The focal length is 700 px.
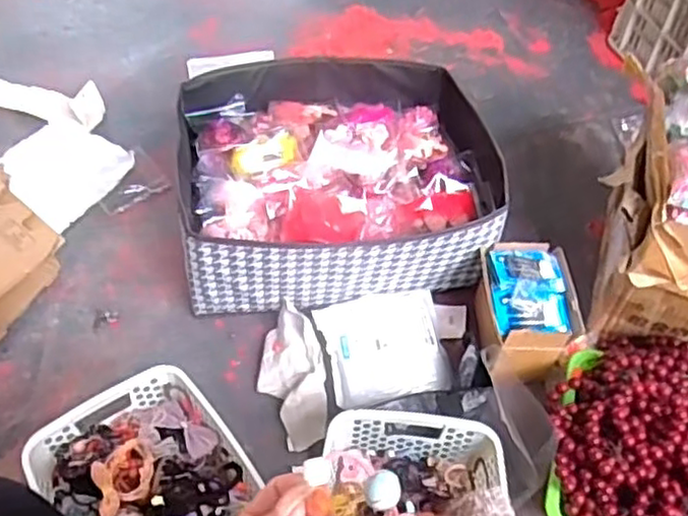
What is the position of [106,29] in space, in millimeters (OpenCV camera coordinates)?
(-481, -461, 1424)

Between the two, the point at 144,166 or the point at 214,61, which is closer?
the point at 144,166

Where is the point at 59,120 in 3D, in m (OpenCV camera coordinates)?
(-0.488, -0.236, 1.208)

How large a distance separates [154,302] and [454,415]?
44.7 cm

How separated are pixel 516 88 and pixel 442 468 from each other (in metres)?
0.803

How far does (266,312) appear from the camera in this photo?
3.217 feet

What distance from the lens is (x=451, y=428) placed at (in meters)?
0.795

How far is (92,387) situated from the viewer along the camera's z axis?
2.938ft

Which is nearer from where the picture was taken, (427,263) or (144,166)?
(427,263)

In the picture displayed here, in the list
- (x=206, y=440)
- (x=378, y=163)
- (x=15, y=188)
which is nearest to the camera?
(x=206, y=440)

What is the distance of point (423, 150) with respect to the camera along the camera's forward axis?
3.363ft

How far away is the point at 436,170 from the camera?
99.5 cm

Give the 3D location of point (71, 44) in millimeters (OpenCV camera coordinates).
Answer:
(-533, -419, 1379)

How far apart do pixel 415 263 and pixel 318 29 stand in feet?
2.295

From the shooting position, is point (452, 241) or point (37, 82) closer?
point (452, 241)

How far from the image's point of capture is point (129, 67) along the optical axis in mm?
1326

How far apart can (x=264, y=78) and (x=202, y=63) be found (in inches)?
13.50

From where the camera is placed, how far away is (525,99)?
1326mm

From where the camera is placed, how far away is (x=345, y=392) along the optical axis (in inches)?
34.86

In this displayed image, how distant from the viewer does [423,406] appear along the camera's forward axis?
0.832 metres

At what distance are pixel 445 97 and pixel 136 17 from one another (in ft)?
2.480

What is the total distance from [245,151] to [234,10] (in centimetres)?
64.6

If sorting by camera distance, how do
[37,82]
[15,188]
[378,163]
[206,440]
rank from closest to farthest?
[206,440] → [378,163] → [15,188] → [37,82]
